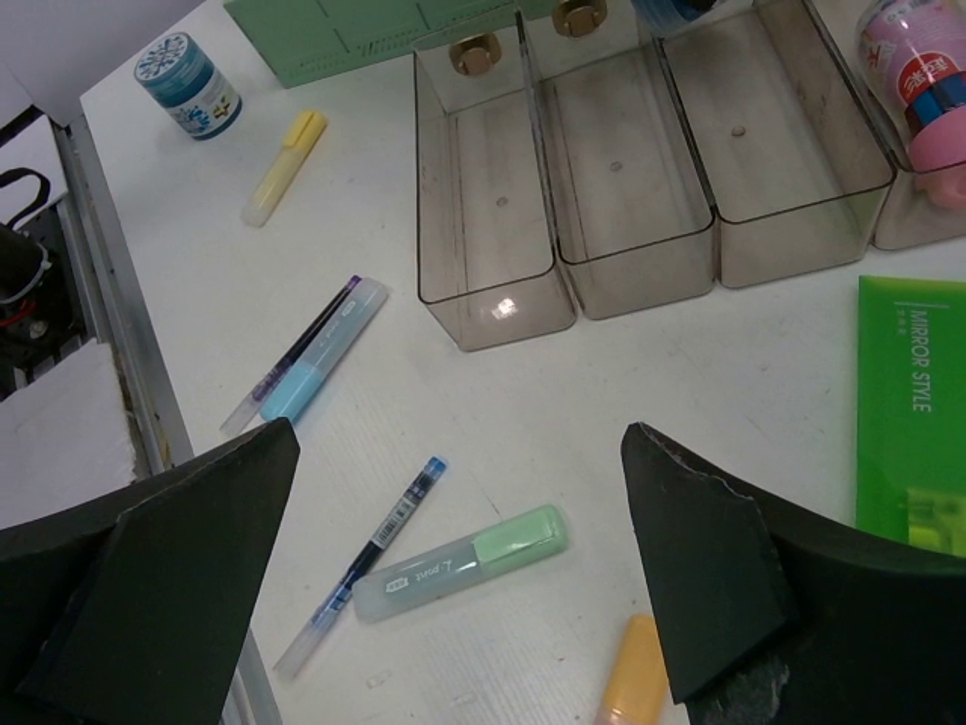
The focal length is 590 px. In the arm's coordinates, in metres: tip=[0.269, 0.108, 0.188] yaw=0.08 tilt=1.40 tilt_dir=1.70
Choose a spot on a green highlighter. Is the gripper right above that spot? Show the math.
Green highlighter: at (524, 539)
Where the gripper would land: (576, 565)
Offset right in the image ≈ -0.022 m
Offset up in the image ≈ 0.011 m
Image right, in the arm's axes = (cos(yaw), sin(yaw)) = (cos(0.08), sin(0.08)) = (0.997, 0.080)
Image up, in the arm's axes = (-sin(yaw), cos(yaw)) = (-0.080, 0.997)
Move = offset right × image right + offset up × image up = -0.022 × (0.997, 0.080) + 0.011 × (-0.080, 0.997) = (-0.023, 0.009) m
Target = tip + move = (0.269, 0.108) + (-0.023, 0.009) = (0.246, 0.117) m
Distance to move = √((-0.023)² + 0.009²) = 0.025 m
Lined up (within 0.02 m)? 0.025 ≥ 0.02, so no
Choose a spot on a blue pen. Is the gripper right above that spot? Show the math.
Blue pen: at (299, 650)
Where the gripper would land: (576, 565)
Offset right in the image ≈ -0.154 m
Offset up in the image ≈ -0.037 m
Image right, in the arm's axes = (cos(yaw), sin(yaw)) = (cos(0.08), sin(0.08)) = (0.997, 0.080)
Image up, in the arm's axes = (-sin(yaw), cos(yaw)) = (-0.080, 0.997)
Move = offset right × image right + offset up × image up = -0.154 × (0.997, 0.080) + (-0.037) × (-0.080, 0.997) = (-0.151, -0.049) m
Target = tip + move = (0.269, 0.108) + (-0.151, -0.049) = (0.118, 0.059) m
Distance to move = √((-0.151)² + (-0.049)²) = 0.159 m
Lined up (within 0.02 m)? 0.159 ≥ 0.02, so no
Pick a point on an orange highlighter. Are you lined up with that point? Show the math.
Orange highlighter: at (636, 694)
Where the gripper would land: (576, 565)
Offset right in the image ≈ 0.025 m
Offset up in the image ≈ -0.057 m
Image right, in the arm's axes = (cos(yaw), sin(yaw)) = (cos(0.08), sin(0.08)) = (0.997, 0.080)
Image up, in the arm's axes = (-sin(yaw), cos(yaw)) = (-0.080, 0.997)
Move = offset right × image right + offset up × image up = 0.025 × (0.997, 0.080) + (-0.057) × (-0.080, 0.997) = (0.029, -0.055) m
Target = tip + move = (0.269, 0.108) + (0.029, -0.055) = (0.298, 0.053) m
Distance to move = √(0.029² + (-0.055)²) = 0.062 m
Lined up (within 0.02 m)? 0.062 ≥ 0.02, so no
